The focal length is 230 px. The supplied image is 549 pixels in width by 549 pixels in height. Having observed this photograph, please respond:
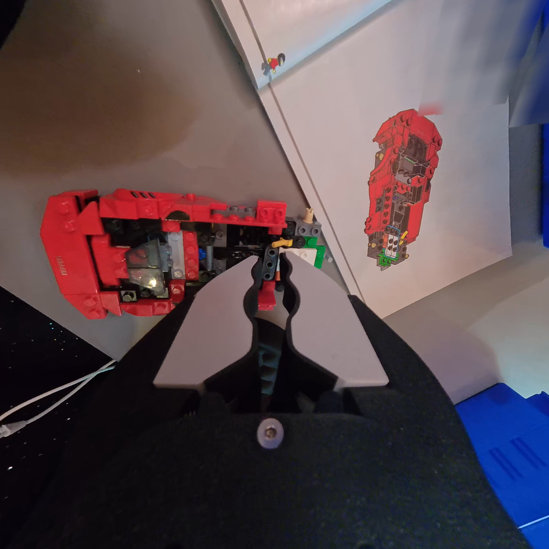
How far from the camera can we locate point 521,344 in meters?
0.25

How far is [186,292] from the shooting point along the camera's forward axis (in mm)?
140

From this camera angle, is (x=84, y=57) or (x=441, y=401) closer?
(x=441, y=401)

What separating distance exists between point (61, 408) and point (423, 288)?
0.31m

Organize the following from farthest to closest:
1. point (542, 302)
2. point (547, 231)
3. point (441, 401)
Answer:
point (542, 302) > point (547, 231) > point (441, 401)

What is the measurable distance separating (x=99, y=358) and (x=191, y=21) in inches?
8.65

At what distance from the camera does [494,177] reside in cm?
15.4

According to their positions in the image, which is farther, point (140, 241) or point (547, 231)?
point (547, 231)

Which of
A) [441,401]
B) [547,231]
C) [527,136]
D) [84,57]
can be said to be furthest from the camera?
[547,231]

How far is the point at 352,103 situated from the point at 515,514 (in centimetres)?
35.4

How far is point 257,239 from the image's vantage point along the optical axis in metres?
0.14

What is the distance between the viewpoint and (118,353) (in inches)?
6.98

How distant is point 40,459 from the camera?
0.612 feet

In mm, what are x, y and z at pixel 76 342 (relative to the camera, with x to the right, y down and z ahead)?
(-147, 50, 171)

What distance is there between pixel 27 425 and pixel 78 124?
0.22m

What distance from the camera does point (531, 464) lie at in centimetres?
21.7

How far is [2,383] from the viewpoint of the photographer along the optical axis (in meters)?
0.16

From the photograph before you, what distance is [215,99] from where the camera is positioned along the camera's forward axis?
0.376 feet

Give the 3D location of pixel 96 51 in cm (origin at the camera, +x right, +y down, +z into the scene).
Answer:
(-7.8, -9.7, 10.1)

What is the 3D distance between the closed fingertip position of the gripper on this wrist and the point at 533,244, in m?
0.22

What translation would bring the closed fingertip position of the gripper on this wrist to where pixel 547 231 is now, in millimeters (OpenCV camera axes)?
(207, -23, 30)

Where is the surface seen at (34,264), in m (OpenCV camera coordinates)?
(-0.144, -0.006, 0.138)

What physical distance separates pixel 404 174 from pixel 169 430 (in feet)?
0.56

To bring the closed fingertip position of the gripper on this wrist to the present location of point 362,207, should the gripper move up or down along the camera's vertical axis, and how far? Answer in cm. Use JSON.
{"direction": "up", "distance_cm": 3.4}

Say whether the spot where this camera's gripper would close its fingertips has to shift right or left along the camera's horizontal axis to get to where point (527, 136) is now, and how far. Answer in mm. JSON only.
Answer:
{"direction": "right", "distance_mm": 160}

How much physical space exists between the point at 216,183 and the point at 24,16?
0.09 metres
